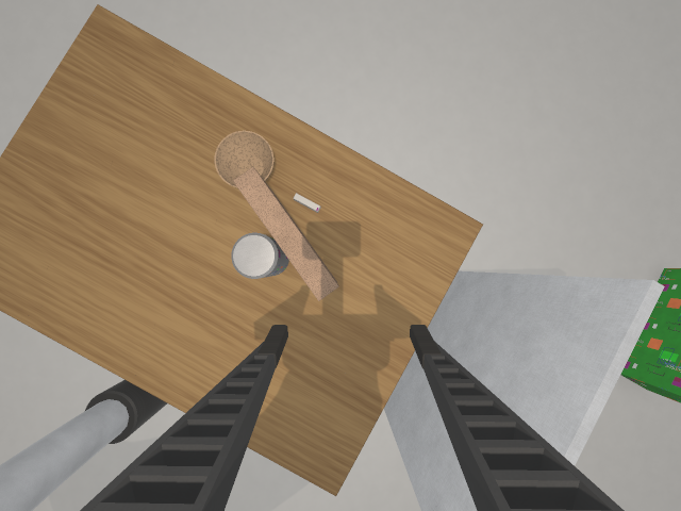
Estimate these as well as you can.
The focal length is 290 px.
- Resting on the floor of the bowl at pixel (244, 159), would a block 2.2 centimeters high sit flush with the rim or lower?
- Yep
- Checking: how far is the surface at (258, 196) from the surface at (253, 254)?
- 8.2 centimeters
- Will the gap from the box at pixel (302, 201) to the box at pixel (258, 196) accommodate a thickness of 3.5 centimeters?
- Nope
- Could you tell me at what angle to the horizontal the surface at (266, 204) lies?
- 0 degrees
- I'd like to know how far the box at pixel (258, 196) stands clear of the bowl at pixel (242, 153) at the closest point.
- 0.8 centimeters
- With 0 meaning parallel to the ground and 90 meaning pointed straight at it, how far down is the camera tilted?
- 87 degrees
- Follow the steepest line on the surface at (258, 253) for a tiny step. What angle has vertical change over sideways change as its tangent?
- 0 degrees
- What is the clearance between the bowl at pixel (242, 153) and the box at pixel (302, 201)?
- 5.3 centimeters
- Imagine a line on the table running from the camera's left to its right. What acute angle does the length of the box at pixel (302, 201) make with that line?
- 28 degrees
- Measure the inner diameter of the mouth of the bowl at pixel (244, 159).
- 9.5 centimeters
